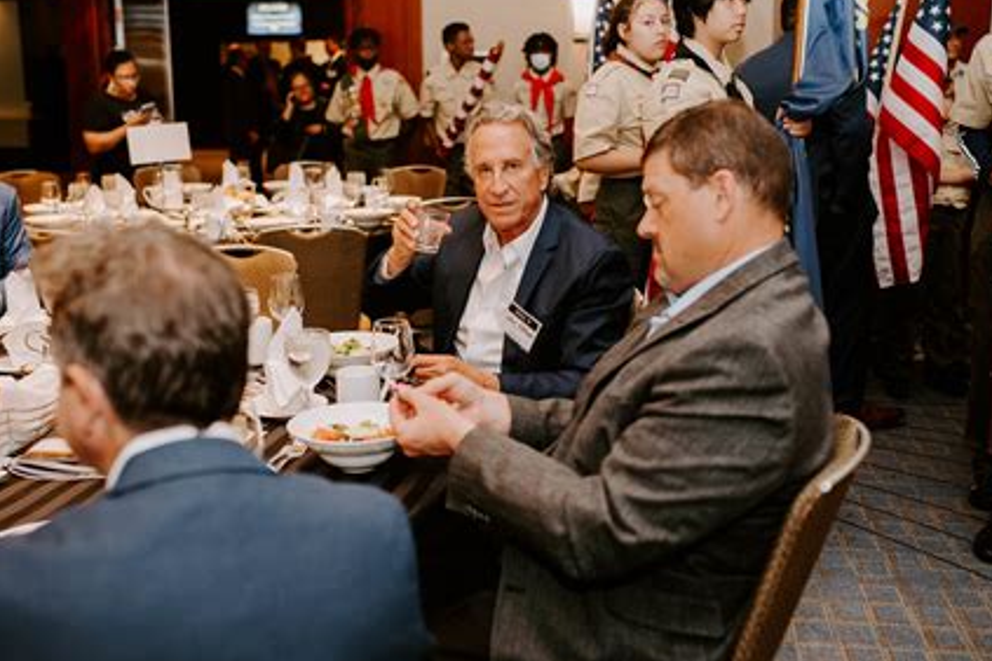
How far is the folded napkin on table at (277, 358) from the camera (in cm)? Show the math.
Edge pixels: (287, 309), (294, 414)
True size ≈ 22.3 cm
Apparent size = √((294 − 287)² + (414 − 309)²) = 105 px
Focal length ≈ 1130 px
Depth = focal length × true size ÷ apparent size = 1130 × 22.3 ÷ 105 = 240.0 cm
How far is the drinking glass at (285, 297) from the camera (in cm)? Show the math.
Edge pixels: (281, 273), (281, 321)
True size ≈ 11.5 cm
Apparent size = 321 − 273 = 48 px
Depth = focal length × true size ÷ apparent size = 1130 × 11.5 ÷ 48 = 270.7 cm
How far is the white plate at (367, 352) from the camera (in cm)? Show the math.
Edge pixels: (331, 350), (396, 345)
True size ≈ 16.0 cm
Apparent size = √((396 − 331)² + (350 − 345)²) = 65 px
Depth = focal length × true size ÷ apparent size = 1130 × 16.0 ÷ 65 = 278.2 cm
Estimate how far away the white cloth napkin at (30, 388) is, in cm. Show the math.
Edge pixels: (1, 385), (58, 385)
True size ≈ 11.4 cm
Apparent size = 58 − 1 = 57 px
Depth = focal length × true size ÷ apparent size = 1130 × 11.4 ÷ 57 = 226.0 cm
